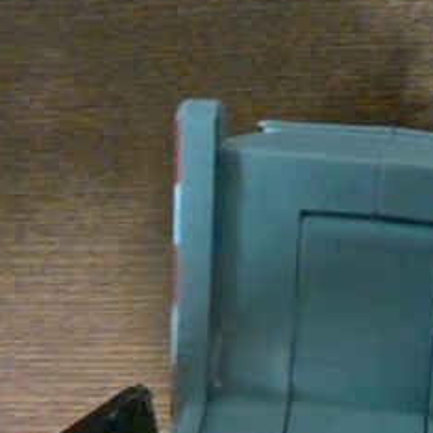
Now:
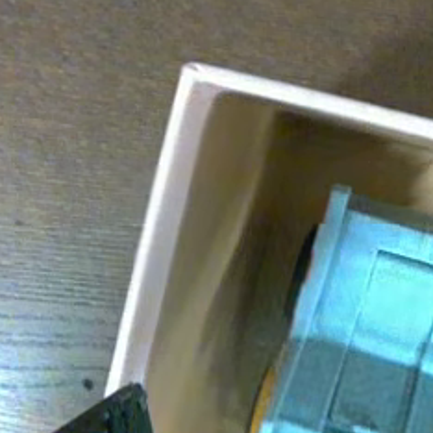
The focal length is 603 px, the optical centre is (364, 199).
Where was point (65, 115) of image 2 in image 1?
out of view
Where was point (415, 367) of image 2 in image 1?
moved
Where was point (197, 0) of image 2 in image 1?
out of view
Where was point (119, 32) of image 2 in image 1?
out of view
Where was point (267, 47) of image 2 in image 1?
out of view
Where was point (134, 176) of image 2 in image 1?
out of view
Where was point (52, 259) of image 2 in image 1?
out of view
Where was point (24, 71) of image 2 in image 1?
out of view
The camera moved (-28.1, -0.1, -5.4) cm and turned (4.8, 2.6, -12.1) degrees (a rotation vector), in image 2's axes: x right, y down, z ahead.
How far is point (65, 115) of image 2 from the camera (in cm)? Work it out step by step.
In image 1: out of view, so can't triangulate
Depth: about 21.0 cm
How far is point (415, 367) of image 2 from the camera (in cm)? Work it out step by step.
In image 1: it moved, so can't triangulate
Depth: about 13.8 cm
